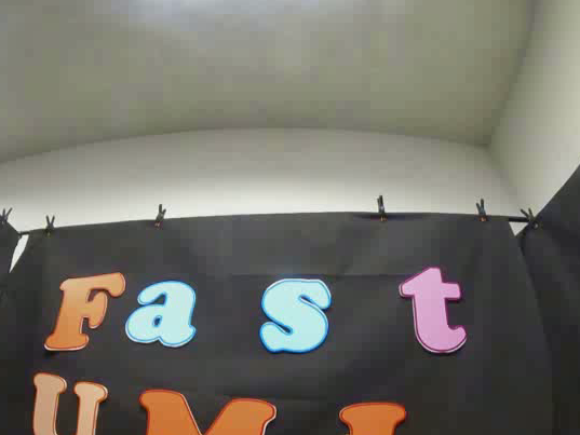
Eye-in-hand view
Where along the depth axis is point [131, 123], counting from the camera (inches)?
105.9 in
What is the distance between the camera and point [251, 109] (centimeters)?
271.1 cm
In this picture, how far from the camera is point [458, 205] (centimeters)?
223.9 cm
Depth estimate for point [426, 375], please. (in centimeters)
77.0 cm
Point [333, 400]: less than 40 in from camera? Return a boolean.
True
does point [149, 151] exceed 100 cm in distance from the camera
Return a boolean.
True
